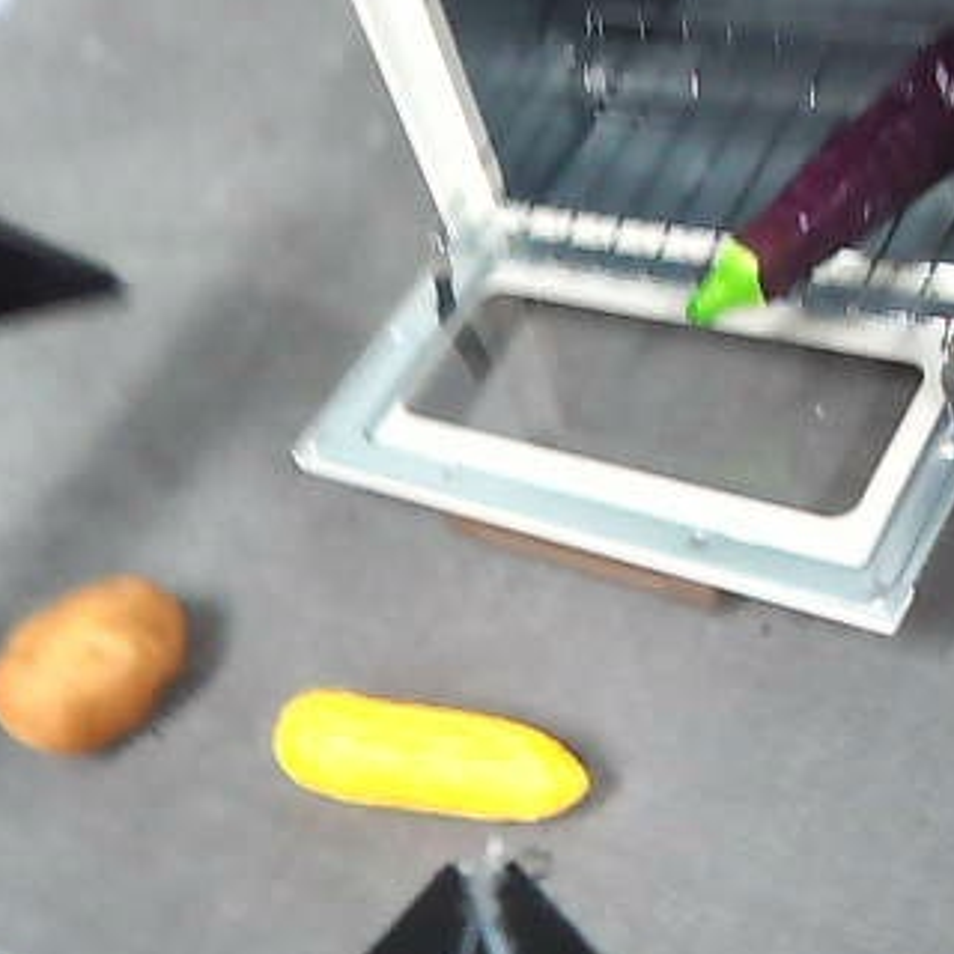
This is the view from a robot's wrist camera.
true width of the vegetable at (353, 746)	40mm
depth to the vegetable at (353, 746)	536mm
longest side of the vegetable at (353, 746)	132mm
